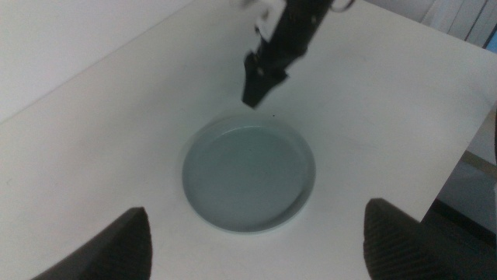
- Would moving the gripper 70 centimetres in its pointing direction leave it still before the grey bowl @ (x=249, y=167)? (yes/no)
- No.
